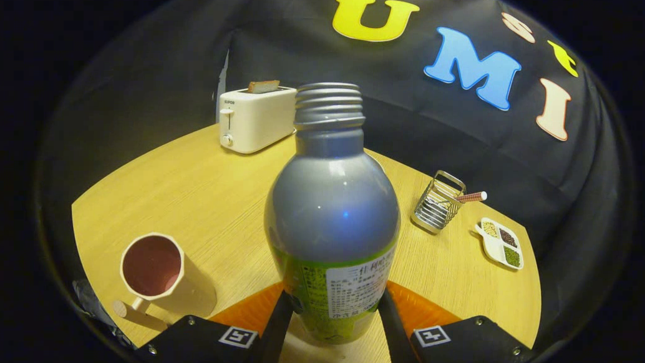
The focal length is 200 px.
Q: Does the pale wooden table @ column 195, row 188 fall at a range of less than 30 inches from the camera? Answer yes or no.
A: yes
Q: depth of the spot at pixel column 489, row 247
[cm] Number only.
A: 31.3
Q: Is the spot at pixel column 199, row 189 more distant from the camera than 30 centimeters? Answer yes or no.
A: yes
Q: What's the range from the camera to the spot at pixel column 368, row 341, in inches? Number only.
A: 6.7
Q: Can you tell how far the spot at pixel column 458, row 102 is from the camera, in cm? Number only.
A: 54.9
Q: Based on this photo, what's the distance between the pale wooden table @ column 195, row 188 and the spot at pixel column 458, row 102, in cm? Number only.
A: 83.6
